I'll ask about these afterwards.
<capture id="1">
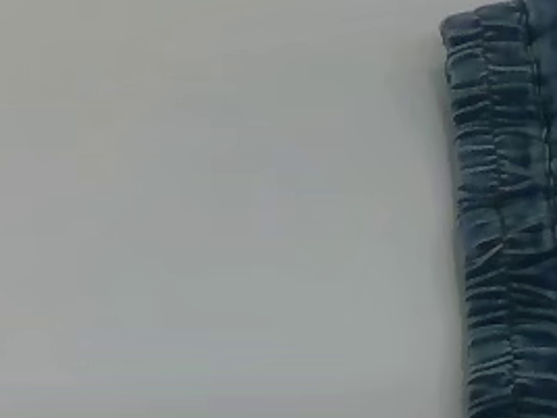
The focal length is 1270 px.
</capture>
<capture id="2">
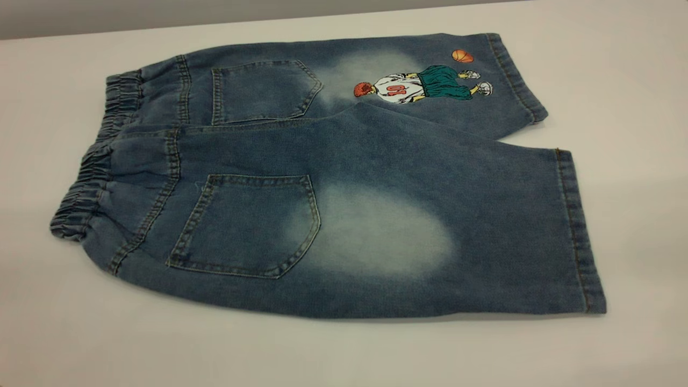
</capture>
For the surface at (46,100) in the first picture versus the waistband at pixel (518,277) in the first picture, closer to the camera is the waistband at pixel (518,277) in the first picture.
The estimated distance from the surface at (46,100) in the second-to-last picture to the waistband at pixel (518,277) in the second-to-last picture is 24.4 cm.
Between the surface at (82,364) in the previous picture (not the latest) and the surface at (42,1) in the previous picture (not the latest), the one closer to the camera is the surface at (82,364) in the previous picture (not the latest).
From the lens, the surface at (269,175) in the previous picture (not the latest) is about 58.0 cm away.
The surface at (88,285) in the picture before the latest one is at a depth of 54.2 cm.
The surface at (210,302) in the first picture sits 53.4 cm from the camera.
